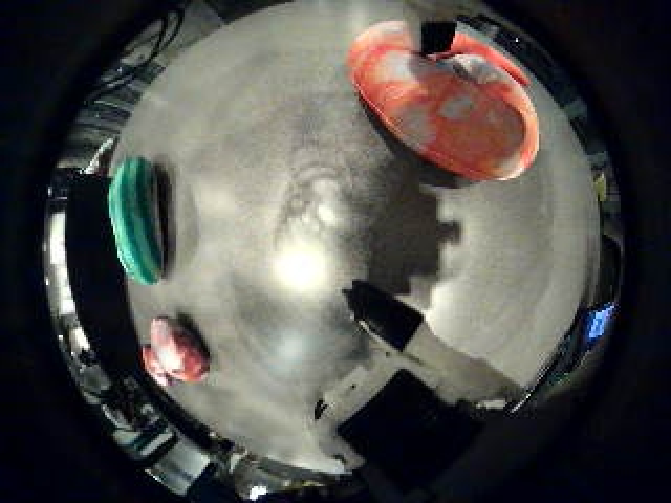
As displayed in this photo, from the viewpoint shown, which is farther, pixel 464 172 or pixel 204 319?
pixel 204 319

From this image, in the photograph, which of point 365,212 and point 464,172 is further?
point 365,212

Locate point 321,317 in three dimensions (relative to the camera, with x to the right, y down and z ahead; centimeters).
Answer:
(-0.6, 3.8, 8.2)

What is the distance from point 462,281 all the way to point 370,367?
2.94 inches

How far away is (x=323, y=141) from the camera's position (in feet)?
0.25

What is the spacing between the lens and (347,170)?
76mm

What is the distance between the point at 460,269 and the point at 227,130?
176mm

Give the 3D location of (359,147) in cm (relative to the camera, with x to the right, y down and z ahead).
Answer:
(1.4, -5.4, 7.5)

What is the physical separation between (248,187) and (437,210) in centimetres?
10.7

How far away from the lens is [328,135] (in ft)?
0.25

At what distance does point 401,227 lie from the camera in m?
0.08

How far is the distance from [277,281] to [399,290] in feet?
0.21

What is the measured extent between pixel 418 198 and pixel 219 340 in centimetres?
16.4

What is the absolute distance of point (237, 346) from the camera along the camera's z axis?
0.09 m

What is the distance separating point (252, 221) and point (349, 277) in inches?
2.44

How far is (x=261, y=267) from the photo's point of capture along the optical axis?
0.08m

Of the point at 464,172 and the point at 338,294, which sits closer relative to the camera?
the point at 464,172

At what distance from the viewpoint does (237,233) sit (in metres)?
0.09

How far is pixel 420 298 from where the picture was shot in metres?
0.08

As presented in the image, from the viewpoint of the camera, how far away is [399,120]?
0.07 meters

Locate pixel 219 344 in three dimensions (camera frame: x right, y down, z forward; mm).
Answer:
(-88, 75, 93)
